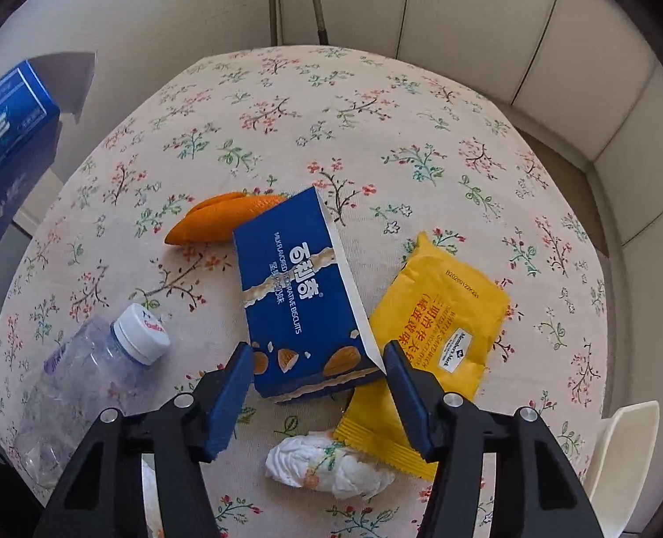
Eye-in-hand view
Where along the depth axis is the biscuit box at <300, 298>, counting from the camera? 11.9 cm
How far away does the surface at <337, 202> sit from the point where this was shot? 18.4 cm
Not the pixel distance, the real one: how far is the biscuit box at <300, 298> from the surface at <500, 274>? 14.4 cm
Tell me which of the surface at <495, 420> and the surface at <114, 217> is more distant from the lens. the surface at <114, 217>
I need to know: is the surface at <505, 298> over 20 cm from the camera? no
